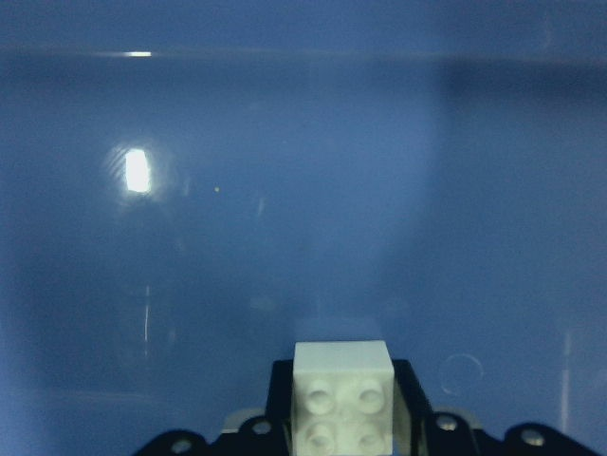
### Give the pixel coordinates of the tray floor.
column 285, row 190

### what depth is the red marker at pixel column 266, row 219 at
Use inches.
There isn't a red marker in this view.

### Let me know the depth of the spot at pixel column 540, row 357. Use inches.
The spot at pixel column 540, row 357 appears at a camera distance of 6.3 inches.

